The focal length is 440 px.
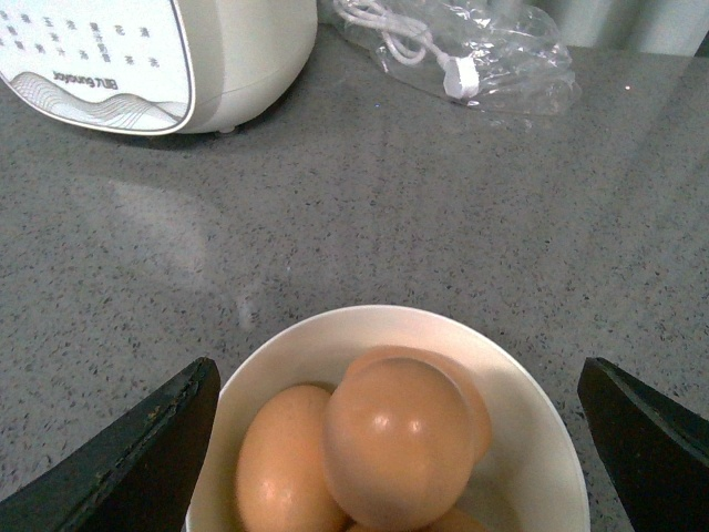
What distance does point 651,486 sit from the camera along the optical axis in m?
0.079

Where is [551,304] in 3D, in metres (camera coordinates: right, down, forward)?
(0.102, 0.017, 0.230)

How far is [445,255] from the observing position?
252 mm

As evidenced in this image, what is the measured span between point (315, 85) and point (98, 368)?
0.291 meters

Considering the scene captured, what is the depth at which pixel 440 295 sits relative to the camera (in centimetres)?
23.3

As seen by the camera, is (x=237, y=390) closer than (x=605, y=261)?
Yes

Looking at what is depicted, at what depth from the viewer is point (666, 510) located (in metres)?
0.076

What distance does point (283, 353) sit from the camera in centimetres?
15.8

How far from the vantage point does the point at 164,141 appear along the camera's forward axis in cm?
32.9

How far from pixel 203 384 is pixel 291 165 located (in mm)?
237

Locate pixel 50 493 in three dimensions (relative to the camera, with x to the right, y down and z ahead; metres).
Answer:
(-0.044, 0.032, 0.063)

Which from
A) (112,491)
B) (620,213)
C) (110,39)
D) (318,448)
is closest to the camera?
(112,491)

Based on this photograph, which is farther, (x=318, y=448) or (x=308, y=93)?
(x=308, y=93)

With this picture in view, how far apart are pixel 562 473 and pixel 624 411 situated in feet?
0.194

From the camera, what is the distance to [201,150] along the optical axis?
0.322m

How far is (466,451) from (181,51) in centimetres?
25.3

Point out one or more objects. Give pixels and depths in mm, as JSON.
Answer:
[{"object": "top egg", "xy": [387, 454], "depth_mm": 102}, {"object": "white bowl", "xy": [321, 338], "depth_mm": 165}]

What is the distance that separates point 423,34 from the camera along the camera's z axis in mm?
388
